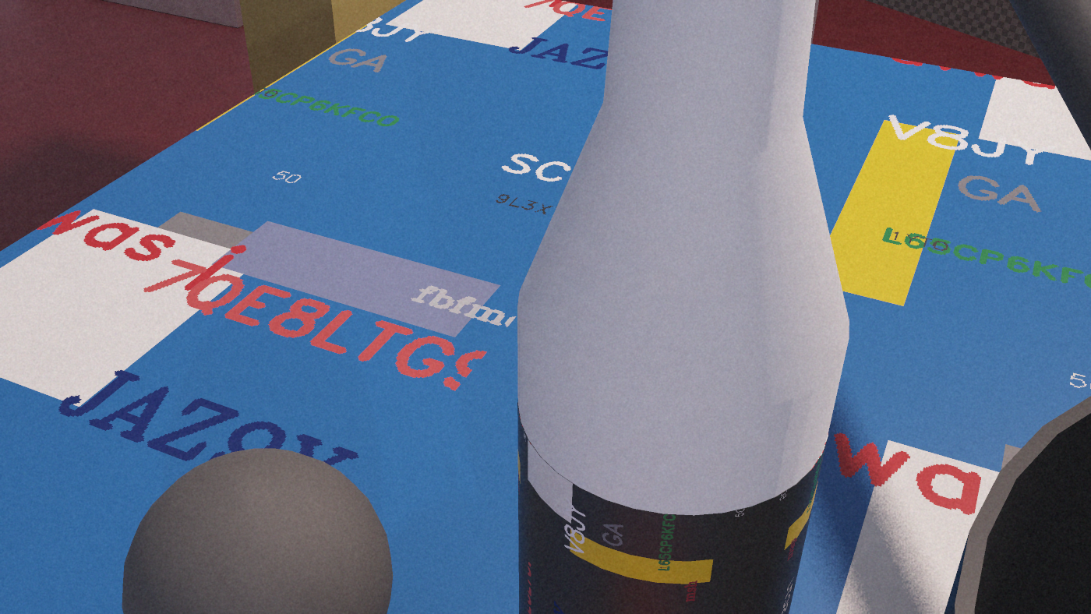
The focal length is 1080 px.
**Which is farther away in this picture, point [1050, 35] or point [653, 409]?**
Point [1050, 35].

**Measure how far point [35, 573] and point [653, 409] are from each other.**
232 millimetres.

**Let me know whether point [793, 536] is farther from the camera than 93 millimetres.**
Yes.

**Which one is more in the foreground, point [35, 573] or point [502, 54]?**
Point [35, 573].

